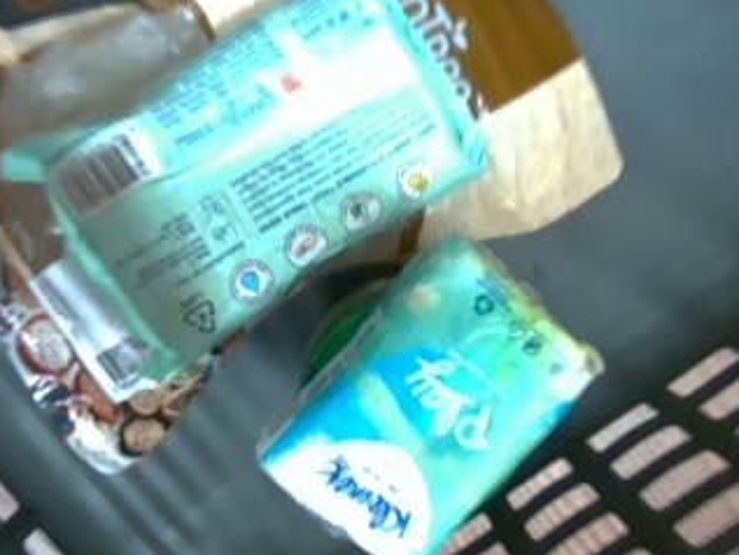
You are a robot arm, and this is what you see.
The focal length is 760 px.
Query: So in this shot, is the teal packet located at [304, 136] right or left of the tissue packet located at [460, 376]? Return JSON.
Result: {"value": "left"}
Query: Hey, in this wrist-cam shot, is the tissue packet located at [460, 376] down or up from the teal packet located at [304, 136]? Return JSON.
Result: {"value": "down"}
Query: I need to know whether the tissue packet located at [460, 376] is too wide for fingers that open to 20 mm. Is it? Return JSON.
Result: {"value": true}
